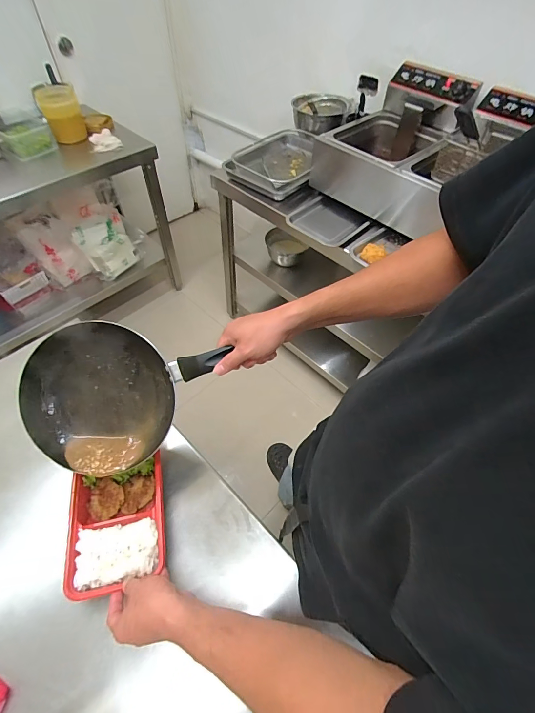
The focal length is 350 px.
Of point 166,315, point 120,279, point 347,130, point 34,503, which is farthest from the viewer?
point 166,315

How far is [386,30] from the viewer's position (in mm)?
1314

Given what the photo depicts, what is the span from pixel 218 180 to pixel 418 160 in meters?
0.671

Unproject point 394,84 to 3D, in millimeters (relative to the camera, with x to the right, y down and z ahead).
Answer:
(416, -893, 1139)

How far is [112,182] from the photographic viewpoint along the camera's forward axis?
1.662m

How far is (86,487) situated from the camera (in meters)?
0.572

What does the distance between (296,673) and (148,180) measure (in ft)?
5.432

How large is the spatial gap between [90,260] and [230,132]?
1.118 meters

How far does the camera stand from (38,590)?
0.528m

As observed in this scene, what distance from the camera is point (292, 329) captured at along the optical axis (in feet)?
1.535

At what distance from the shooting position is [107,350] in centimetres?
54.6

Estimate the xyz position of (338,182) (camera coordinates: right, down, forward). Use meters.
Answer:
(0.232, -0.573, 1.142)

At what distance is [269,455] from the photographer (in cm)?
134.2

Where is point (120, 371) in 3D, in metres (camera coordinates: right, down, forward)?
(-0.233, 0.024, 0.553)

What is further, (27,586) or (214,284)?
(214,284)

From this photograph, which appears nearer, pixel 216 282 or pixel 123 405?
pixel 123 405

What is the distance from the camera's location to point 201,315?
2091mm

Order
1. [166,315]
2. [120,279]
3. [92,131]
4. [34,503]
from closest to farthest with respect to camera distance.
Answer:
[34,503], [92,131], [120,279], [166,315]

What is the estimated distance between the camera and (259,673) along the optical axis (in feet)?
1.014

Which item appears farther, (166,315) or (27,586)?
(166,315)

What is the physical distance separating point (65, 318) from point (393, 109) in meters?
1.544

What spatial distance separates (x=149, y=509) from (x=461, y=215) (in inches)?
23.32

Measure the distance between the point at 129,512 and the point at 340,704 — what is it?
1.337 ft
